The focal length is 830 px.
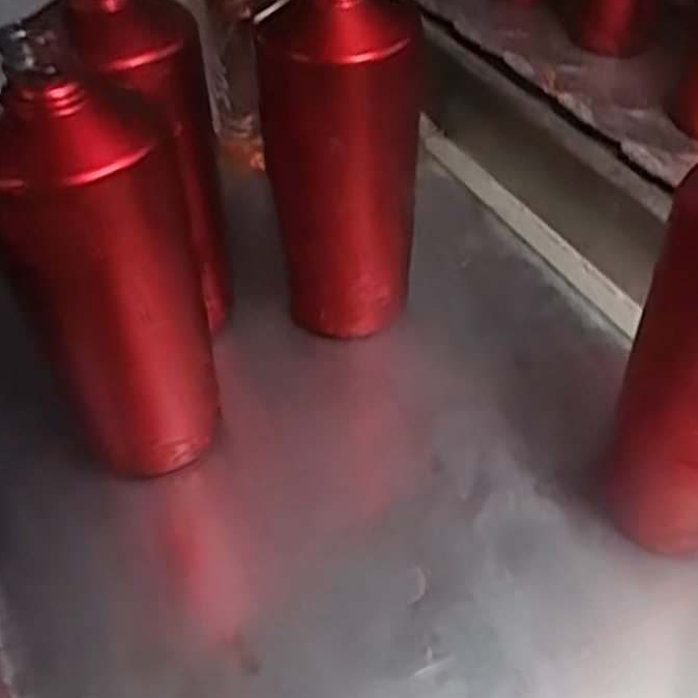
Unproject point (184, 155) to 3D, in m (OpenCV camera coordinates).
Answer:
(-0.087, -0.102, 0.450)

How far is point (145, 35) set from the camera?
0.402m

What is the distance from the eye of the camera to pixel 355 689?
13.86 inches

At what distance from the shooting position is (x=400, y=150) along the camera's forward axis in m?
0.453

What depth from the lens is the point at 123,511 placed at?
0.425 m

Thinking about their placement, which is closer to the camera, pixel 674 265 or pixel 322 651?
pixel 674 265

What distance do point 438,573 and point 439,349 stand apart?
0.159m

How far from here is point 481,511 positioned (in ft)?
1.378

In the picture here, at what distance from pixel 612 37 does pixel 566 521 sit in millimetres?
527

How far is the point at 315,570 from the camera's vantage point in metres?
0.399

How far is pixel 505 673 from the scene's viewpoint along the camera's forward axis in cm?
35.5

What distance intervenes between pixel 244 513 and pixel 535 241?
33.8 cm

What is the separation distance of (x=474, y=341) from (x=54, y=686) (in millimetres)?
300

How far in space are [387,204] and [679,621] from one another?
265 millimetres

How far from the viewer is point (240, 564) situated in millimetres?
402

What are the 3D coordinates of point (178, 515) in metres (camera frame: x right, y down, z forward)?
(-0.086, 0.085, 0.421)

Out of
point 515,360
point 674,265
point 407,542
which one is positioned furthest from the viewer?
point 515,360

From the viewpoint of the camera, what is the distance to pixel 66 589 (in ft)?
1.290

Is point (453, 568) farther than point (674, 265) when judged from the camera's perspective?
Yes

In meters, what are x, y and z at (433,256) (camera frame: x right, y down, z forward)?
(0.059, -0.065, 0.579)

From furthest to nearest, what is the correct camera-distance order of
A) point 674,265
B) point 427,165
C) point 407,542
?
point 427,165
point 407,542
point 674,265

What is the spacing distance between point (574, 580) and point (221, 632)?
168 mm
